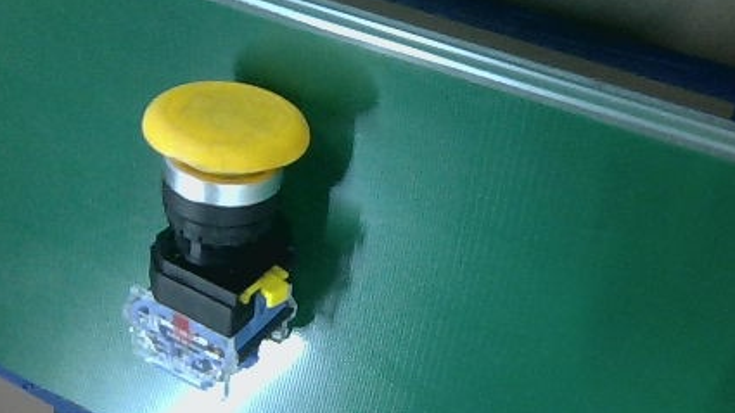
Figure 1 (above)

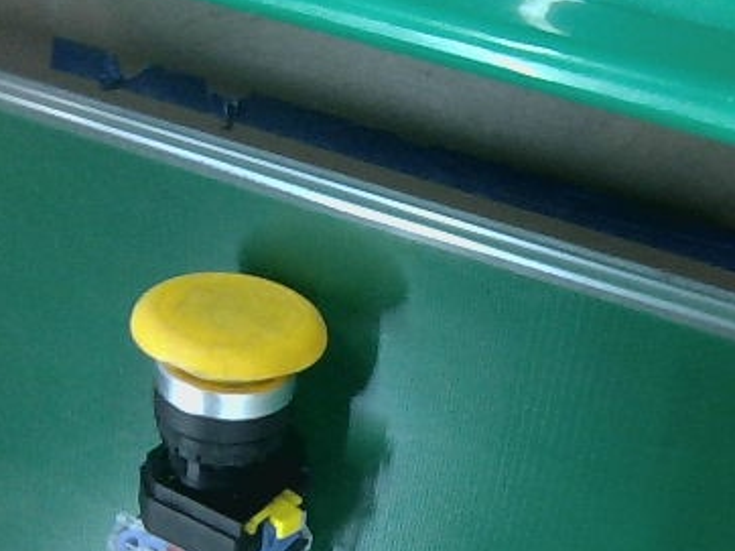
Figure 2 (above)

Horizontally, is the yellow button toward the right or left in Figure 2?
left
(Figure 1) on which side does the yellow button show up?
left
